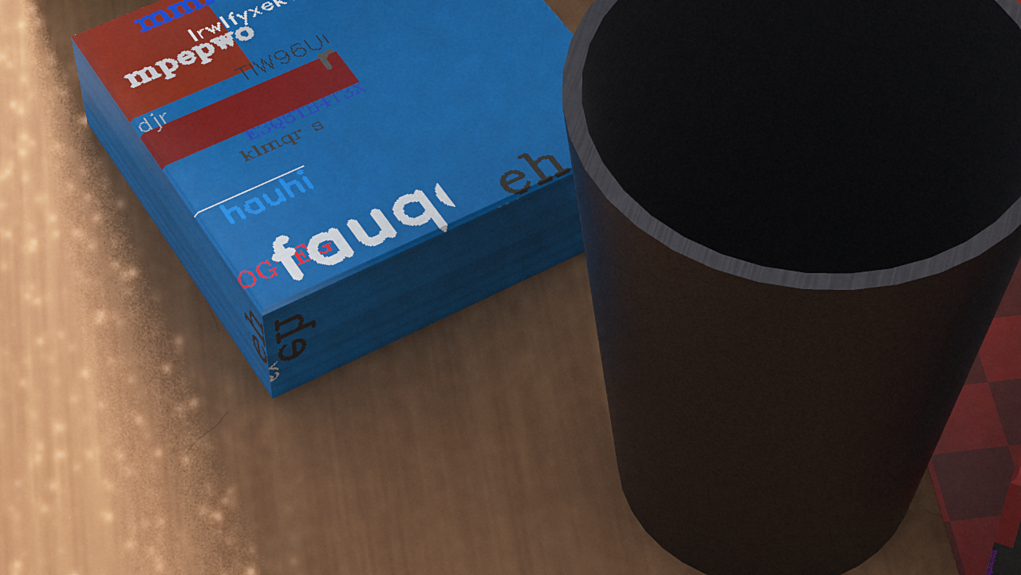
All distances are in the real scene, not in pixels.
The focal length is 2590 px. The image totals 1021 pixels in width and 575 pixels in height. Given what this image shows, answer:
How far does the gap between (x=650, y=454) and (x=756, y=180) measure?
0.179 feet

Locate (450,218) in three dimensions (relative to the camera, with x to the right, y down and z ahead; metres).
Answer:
(-0.011, -0.013, 0.472)

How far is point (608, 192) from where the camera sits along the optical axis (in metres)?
0.38

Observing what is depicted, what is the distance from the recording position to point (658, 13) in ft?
1.37

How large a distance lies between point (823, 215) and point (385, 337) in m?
0.09

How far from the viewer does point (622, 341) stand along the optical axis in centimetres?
41.2

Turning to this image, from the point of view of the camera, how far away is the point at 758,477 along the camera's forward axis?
0.42 metres

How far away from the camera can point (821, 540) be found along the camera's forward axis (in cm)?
44.0

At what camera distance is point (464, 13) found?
505 millimetres

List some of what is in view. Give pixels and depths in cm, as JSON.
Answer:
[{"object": "box", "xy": [340, 160], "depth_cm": 48.1}]

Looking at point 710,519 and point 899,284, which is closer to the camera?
point 899,284

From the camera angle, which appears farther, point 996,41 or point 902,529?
point 902,529

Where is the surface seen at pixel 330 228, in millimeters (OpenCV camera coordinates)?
(-33, -11, 471)

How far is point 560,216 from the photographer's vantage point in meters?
0.49

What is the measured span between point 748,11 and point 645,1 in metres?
0.02

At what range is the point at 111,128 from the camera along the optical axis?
0.50m

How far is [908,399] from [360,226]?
4.53 inches

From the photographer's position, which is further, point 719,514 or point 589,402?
point 589,402
